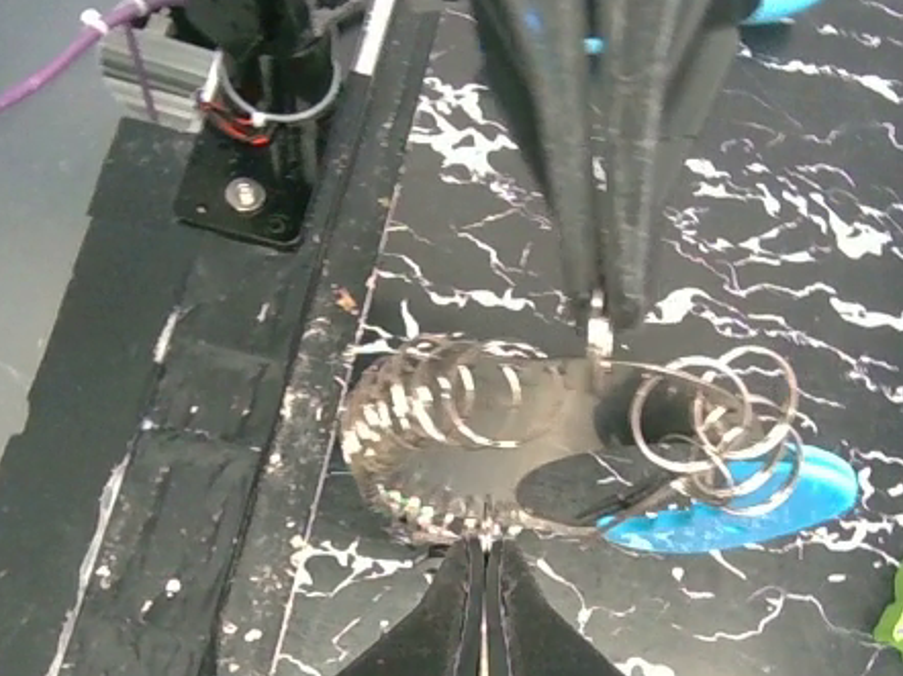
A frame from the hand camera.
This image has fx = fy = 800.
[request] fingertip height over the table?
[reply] 26.7 centimeters
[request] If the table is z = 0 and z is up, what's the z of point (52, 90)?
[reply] 0.0 centimeters
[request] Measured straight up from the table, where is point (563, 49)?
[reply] 31.4 centimeters
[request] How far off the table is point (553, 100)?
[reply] 31.0 centimeters
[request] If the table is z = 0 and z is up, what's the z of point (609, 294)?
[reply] 29.7 centimeters
